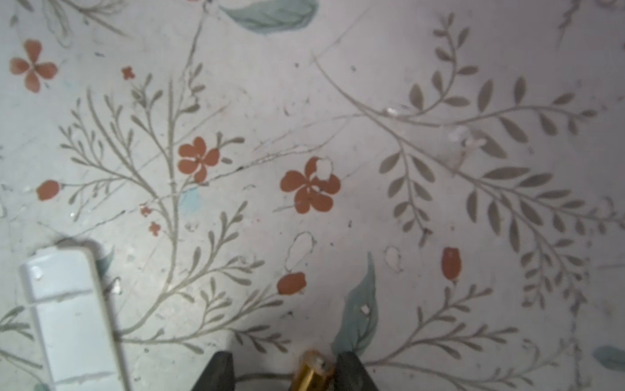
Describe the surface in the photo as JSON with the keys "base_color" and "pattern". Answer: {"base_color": "off-white", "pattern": "floral"}
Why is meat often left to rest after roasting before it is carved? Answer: Resting helps the meat hold on to its juices when it is cut.
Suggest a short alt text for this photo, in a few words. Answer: Robot gripper over a worn, flower-patterned surface
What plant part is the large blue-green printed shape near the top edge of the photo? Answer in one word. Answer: Leaf
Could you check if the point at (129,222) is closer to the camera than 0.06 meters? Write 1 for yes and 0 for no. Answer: 0
